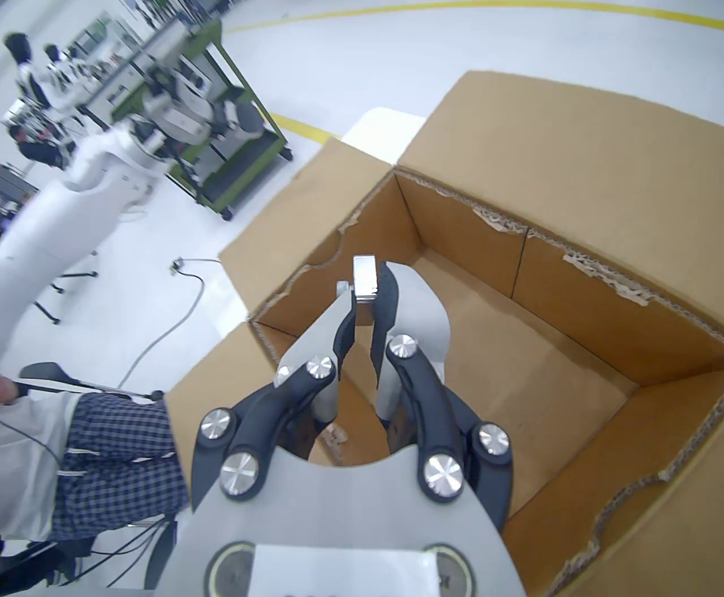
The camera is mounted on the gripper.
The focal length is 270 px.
Operator: Does the camera see the box at x=567, y=170 at a greater distance than the small silver block at x=365, y=275? (yes/no)
Robot: Yes.
Operator: How much distance separates the camera from point x=440, y=111? (Unit: cm) Just the number.
Robot: 27.0
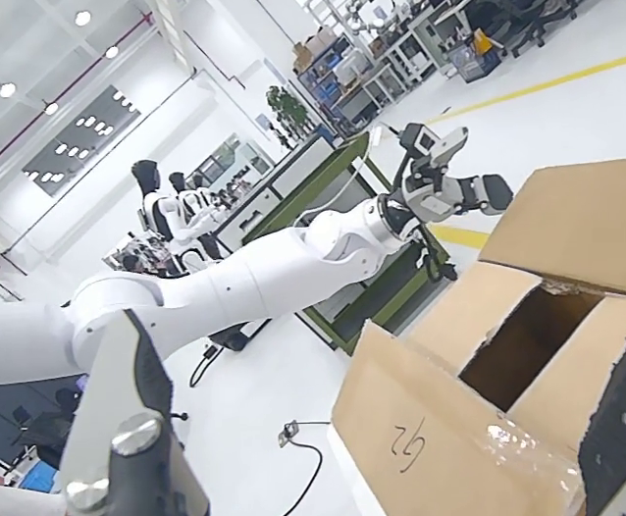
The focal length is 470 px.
Operator: Does the camera see point x=530, y=275 at a greater distance than the box at x=561, y=378? (yes/no)
Robot: Yes.
Operator: How much distance separates the camera from point x=153, y=382? (Unit: cm) Just the number.
Robot: 10.1
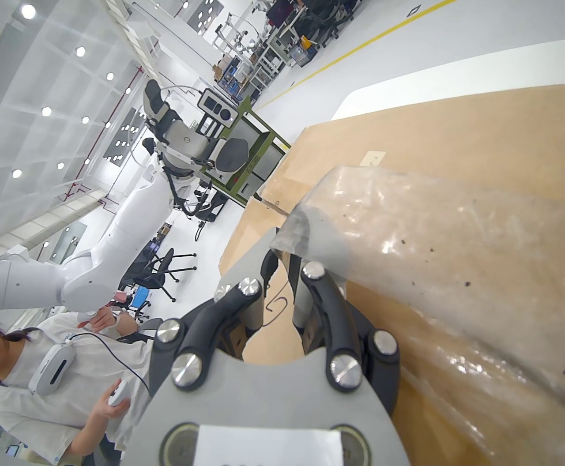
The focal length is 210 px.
Operator: Does the camera see point x=284, y=41 at a greater distance than point x=493, y=135? (yes/no)
Robot: Yes.
Operator: How much distance separates the camera from point x=203, y=226? (Unit: cm) Just the number.
Robot: 369.0
